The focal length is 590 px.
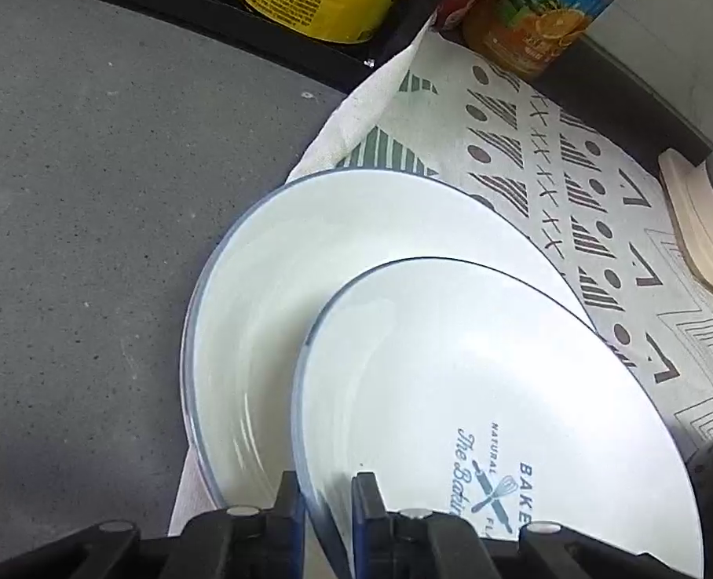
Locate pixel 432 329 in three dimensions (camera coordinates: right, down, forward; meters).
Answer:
(0.027, 0.014, 0.210)

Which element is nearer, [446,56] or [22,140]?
[22,140]

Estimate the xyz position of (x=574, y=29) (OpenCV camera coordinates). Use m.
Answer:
(0.169, -0.204, 0.400)

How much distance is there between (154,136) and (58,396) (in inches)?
5.18

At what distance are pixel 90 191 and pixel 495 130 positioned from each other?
271 mm

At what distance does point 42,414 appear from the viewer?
0.583 feet

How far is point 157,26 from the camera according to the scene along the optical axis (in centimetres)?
29.3

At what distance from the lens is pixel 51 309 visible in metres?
0.20

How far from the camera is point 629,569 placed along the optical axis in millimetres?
78

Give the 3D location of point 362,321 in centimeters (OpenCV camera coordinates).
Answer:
(0.2, 1.0, 19.4)

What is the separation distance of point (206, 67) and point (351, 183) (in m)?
0.13

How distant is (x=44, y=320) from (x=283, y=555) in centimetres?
14.4

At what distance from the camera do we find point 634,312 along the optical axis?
0.37m

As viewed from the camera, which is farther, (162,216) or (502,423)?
(162,216)

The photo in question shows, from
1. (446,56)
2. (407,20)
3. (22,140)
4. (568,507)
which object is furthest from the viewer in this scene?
(446,56)

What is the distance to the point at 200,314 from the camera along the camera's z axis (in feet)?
0.57

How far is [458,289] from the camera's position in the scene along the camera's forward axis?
217 mm

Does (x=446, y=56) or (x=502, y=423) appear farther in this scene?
(x=446, y=56)

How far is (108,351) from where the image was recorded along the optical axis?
0.20m

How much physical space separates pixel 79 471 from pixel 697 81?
622mm

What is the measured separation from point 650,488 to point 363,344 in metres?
0.13

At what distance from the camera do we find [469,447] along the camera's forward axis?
0.20 metres

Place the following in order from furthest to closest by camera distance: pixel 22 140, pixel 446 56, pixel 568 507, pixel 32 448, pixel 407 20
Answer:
pixel 446 56, pixel 407 20, pixel 22 140, pixel 568 507, pixel 32 448
